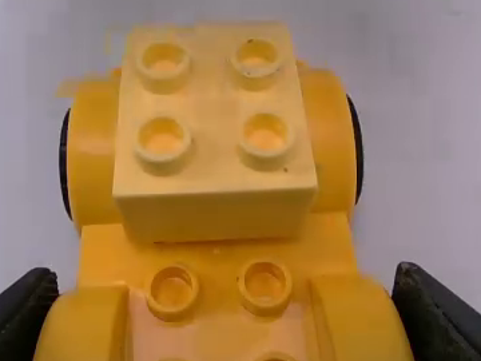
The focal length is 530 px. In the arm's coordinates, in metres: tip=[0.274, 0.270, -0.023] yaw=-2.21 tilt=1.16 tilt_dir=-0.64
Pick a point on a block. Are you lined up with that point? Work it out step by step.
Block: at (213, 151)
Going straight down, the gripper lands at: (223, 296)
Error right in the picture: about -0.001 m
Error up in the picture: about 0.017 m
Picture right, in the arm's axes = (cos(yaw), sin(yaw)) = (cos(-2.21), sin(-2.21)) = (-0.597, -0.803)
Picture up, in the arm's axes = (-sin(yaw), cos(yaw)) = (0.803, -0.597)
Move = error right * picture right + error up * picture up = -0.001 * (-0.597, -0.803) + 0.017 * (0.803, -0.597) = (0.014, -0.009) m
New position = tip + move = (0.274, 0.270) + (0.014, -0.009) = (0.288, 0.261) m
Length of the move = sqrt(0.014^2 + (-0.009)^2) = 0.017 m
Lined up (within 0.02 m)? 0.017 < 0.02, so yes
